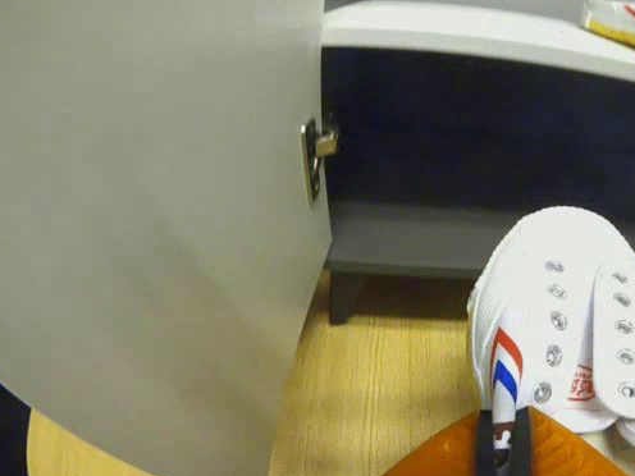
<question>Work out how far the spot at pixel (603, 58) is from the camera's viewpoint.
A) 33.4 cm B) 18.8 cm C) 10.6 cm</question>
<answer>B) 18.8 cm</answer>
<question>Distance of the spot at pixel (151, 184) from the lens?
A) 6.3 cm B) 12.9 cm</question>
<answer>B) 12.9 cm</answer>
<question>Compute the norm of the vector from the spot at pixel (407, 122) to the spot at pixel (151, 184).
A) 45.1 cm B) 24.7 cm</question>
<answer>A) 45.1 cm</answer>
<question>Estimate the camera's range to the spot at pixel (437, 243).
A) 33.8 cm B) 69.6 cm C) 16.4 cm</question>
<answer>A) 33.8 cm</answer>
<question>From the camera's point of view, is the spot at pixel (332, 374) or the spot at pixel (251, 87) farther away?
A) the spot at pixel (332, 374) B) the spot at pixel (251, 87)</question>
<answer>A) the spot at pixel (332, 374)</answer>
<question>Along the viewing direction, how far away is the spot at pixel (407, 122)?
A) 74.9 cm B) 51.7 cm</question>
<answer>B) 51.7 cm</answer>
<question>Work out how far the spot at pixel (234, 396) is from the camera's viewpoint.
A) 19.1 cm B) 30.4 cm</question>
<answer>A) 19.1 cm</answer>
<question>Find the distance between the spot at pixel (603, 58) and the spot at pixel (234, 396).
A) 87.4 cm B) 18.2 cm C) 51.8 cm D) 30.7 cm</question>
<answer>D) 30.7 cm</answer>
